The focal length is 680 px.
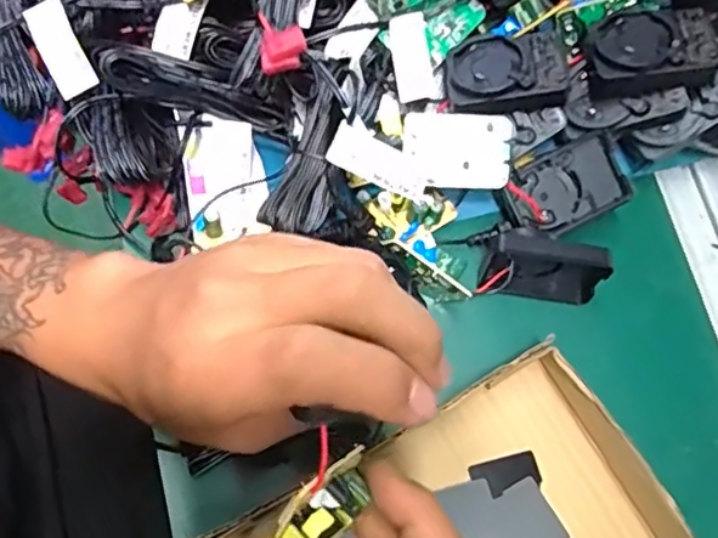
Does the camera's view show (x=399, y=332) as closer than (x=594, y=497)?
Yes

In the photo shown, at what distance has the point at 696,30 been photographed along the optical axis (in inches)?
13.77

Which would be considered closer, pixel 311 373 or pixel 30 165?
pixel 311 373

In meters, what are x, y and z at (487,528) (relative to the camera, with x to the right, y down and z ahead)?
(0.062, 0.126, 0.325)

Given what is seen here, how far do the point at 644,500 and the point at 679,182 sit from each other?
7.13 inches

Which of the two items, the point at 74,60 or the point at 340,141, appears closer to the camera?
the point at 340,141

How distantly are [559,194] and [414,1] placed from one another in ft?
0.409

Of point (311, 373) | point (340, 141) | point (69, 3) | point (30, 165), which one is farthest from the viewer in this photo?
point (30, 165)

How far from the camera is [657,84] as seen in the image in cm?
34.9

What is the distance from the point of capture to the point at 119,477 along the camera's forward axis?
1.678 feet

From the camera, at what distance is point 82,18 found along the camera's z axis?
0.330 m

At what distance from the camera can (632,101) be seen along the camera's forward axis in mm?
354

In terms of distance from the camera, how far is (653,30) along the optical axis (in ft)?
1.142

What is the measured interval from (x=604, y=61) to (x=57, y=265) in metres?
0.276

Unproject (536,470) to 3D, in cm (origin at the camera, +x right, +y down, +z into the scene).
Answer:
(8.8, 10.1, 33.7)

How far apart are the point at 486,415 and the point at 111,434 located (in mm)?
312

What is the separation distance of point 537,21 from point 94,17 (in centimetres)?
22.5

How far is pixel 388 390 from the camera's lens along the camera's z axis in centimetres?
18.7

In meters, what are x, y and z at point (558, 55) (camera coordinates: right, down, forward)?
(0.100, -0.107, 0.353)

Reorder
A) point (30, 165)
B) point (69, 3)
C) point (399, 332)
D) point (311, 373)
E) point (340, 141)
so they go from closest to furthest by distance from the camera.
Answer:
point (311, 373) < point (399, 332) < point (340, 141) < point (69, 3) < point (30, 165)

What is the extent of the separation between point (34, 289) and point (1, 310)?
19 millimetres

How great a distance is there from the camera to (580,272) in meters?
0.355

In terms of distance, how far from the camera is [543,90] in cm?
34.2
